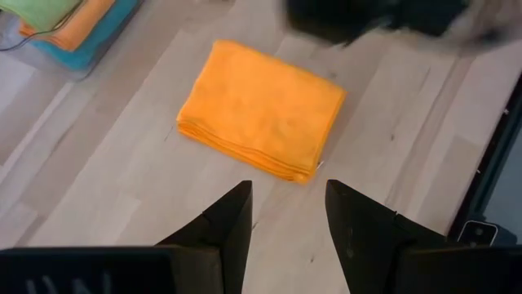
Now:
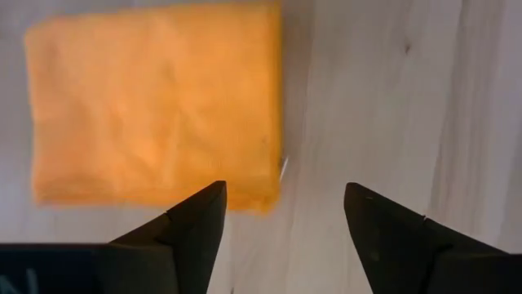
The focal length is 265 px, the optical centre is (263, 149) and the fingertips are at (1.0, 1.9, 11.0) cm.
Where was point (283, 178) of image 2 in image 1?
[317, 170]
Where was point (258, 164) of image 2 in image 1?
[306, 158]
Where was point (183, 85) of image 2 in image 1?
[284, 104]
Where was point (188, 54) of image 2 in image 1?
[294, 92]
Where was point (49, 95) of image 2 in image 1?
[211, 75]
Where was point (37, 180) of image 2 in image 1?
[182, 112]
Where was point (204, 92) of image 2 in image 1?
[293, 113]
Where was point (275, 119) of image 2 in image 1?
[323, 141]
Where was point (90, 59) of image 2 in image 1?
[243, 70]
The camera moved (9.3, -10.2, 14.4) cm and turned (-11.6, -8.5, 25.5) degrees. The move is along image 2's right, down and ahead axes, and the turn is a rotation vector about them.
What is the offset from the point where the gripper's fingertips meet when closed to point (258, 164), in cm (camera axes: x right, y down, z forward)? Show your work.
In image 1: (306, 158)
Lens distortion: small
With the camera's turn undone = (306, 158) rotated by (11.6, 8.5, -25.5) degrees = (335, 75)
Shift in y = 75 - 164 = -89 px
Pixels from centre = 75 - 149 = -74 px
Depth = (focal length * move down - pixels from centre * move ahead) / shift = (265 * (-10.2) - (-74) * 14.4) / (-89) = (-2703 - (-1065.6)) / (-89) = -1637.4 / (-89) = 18.4 cm
Right of the camera = (x - centre x) * depth / focal length = (258 - 263) * 18.4 / 265 = -0.3 cm
Down from the camera = (y - centre y) * depth / focal length = (164 - 149) * 18.4 / 265 = 1.0 cm
Offset = (right, down, depth) - fingertips = (-0.3, 1.0, 18.4) - (1.0, 1.9, 11.0) = (-1.3, -0.9, 7.4) cm
Between the fingers? no
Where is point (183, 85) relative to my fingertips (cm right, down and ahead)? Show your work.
In image 1: (284, 104)
Lens distortion: small
With the camera's turn undone = (284, 104) rotated by (11.6, 8.5, -25.5) degrees = (290, 32)
Shift in x = 290 - 183 = 107 px
Pixels from centre = 290 - 263 = 27 px
Depth = (focal length * move right - pixels from centre * move ahead) / shift = (265 * 9.3 - 27 * 14.4) / 107 = (2464.5 - 388.8) / 107 = 2075.7 / 107 = 19.4 cm
Right of the camera = (x - centre x) * depth / focal length = (183 - 263) * 19.4 / 265 = -5.9 cm
Down from the camera = (y - centre y) * depth / focal length = (85 - 149) * 19.4 / 265 = -4.7 cm
Offset = (right, down, depth) - fingertips = (-5.9, -4.7, 19.4) - (1.0, 1.9, 11.0) = (-6.9, -6.6, 8.4) cm
Between the fingers? no
